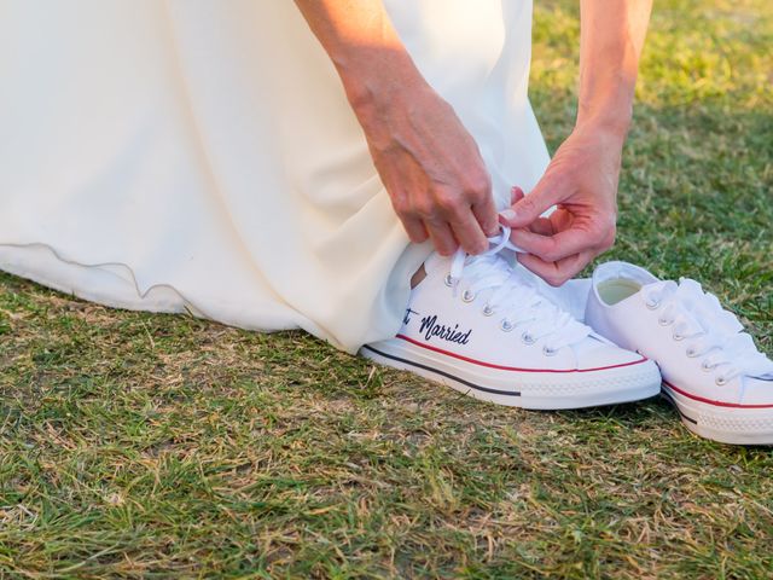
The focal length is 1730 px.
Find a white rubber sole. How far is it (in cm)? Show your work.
Pixel: (522, 382)
Endpoints: (360, 353), (660, 392)
Size in the image = √((660 - 360)² + (392 - 353)²) = 303 px
Physical size ≈ 20.9 cm
Depth = focal length × physical size / size in the image = 1730 × 20.9 / 303 = 119.3 cm
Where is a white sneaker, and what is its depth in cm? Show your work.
Pixel: (507, 340)
Endpoints: (408, 306), (657, 390)
Size in the image = √((657 - 408)² + (390 - 306)²) = 263 px
Physical size ≈ 18.6 cm
Depth = focal length × physical size / size in the image = 1730 × 18.6 / 263 = 122.3 cm
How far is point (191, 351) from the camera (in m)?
1.270
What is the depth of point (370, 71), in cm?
116.6
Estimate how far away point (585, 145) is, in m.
1.237
